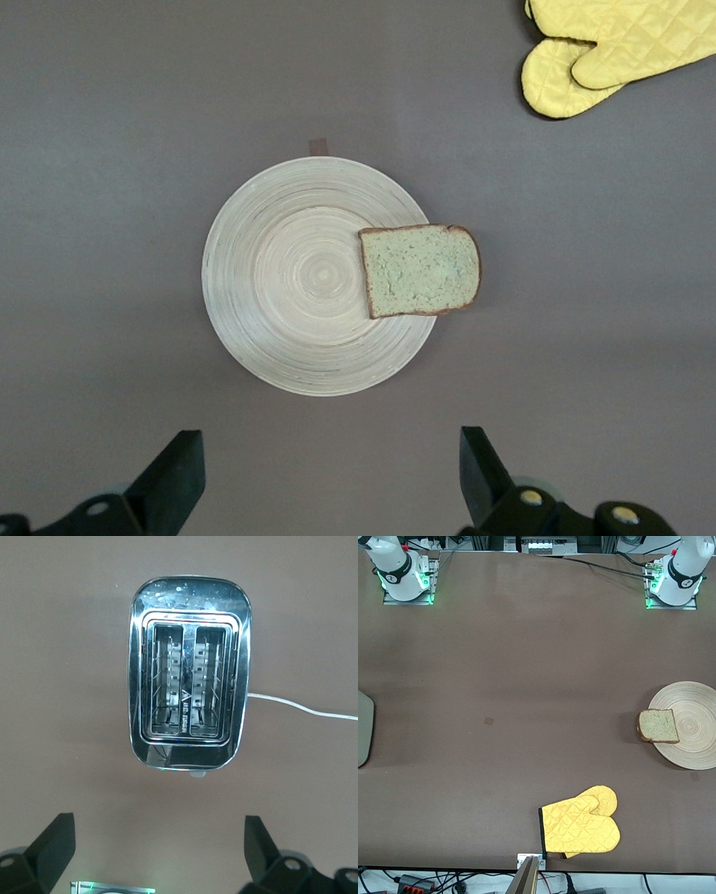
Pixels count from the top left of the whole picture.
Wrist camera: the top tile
Operator: How far into the scene is the yellow oven mitt at (609, 50), counting from the camera? Roughly is fine.
Robot: ~519 millimeters.
Operator: depth of the bread at (423, 271)
Roughly is fine.
Robot: ~526 millimeters.
Operator: Say how far the pale wooden plate at (291, 290) is from the surface at (306, 246). Roughly is fine.
Robot: ~62 millimeters.
